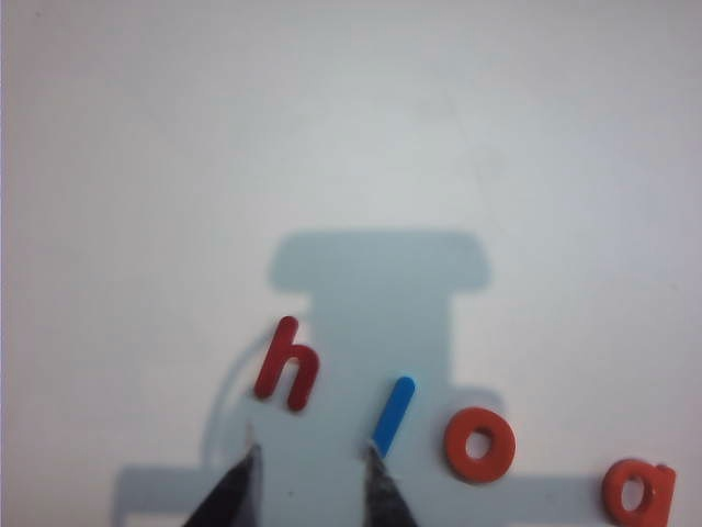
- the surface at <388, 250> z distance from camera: 20cm
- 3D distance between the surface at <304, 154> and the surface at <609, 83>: 13cm
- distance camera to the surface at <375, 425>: 19cm
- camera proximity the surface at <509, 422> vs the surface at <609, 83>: the surface at <509, 422>
